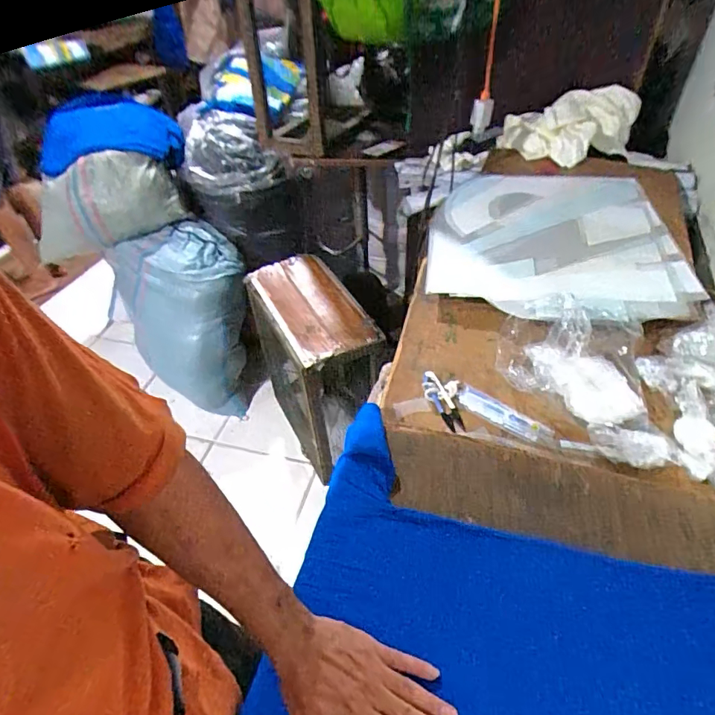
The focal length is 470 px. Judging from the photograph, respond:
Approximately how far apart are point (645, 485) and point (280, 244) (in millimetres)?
1419

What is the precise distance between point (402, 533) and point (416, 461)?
0.359 feet

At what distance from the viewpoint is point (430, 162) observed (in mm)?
1299

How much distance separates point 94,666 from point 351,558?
0.33 meters

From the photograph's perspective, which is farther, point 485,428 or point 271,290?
point 271,290

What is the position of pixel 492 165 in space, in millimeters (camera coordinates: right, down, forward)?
(374, -531, 1294)

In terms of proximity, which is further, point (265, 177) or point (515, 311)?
point (265, 177)

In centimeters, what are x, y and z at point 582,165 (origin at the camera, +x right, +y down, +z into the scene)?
(57.3, -48.9, 119.1)

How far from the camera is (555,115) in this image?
120.8 cm

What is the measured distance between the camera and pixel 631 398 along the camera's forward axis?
2.465 feet

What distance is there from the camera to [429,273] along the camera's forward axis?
1.06 metres

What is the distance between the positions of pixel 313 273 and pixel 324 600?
1.07 metres

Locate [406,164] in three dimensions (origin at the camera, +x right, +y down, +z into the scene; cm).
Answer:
(14.5, -57.3, 139.1)

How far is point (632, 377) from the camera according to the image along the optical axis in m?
0.78

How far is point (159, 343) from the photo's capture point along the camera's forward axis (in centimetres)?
173.2

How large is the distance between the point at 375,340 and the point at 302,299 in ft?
0.93

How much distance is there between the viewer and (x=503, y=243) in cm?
99.6

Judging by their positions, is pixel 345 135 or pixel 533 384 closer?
pixel 533 384

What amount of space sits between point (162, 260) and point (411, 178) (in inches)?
34.35

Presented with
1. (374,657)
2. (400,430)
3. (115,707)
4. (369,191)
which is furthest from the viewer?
(369,191)

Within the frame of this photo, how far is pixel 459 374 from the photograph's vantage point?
0.81 metres

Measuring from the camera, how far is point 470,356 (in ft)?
2.77

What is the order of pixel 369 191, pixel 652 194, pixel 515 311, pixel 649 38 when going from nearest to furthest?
pixel 515 311
pixel 652 194
pixel 649 38
pixel 369 191
